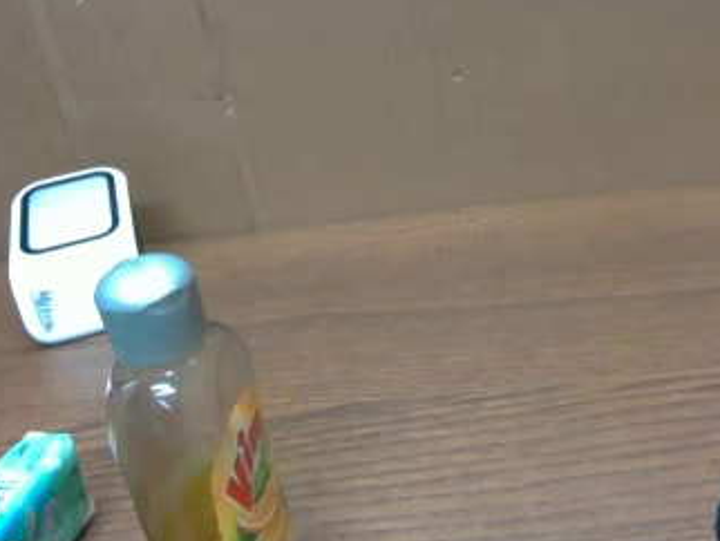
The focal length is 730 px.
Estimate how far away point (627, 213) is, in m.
0.58
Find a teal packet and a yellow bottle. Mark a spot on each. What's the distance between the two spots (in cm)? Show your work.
Teal packet: pixel (39, 513), depth: about 32.0 cm
Yellow bottle: pixel (188, 434), depth: about 23.0 cm
Gap across the image: about 10.9 cm
Depth gap = 32.0 - 23.0 = 9.0 cm
Distance = sqrt(gap across the image^2 + depth gap^2) = sqrt(10.9^2 + 9.0^2) = 14.1 cm
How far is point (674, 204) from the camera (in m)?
0.58
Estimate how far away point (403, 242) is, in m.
0.59
